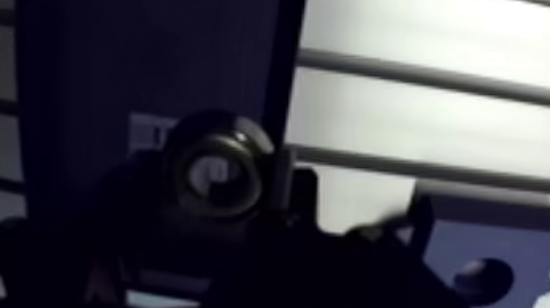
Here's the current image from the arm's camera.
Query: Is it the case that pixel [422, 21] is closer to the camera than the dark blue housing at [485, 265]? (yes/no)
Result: yes
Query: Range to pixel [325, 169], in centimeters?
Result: 30.5 centimeters
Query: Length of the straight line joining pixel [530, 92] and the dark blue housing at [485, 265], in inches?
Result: 3.9 inches
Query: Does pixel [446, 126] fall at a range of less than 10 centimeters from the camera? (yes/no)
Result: no
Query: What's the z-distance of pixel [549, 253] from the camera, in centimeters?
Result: 29.3 centimeters
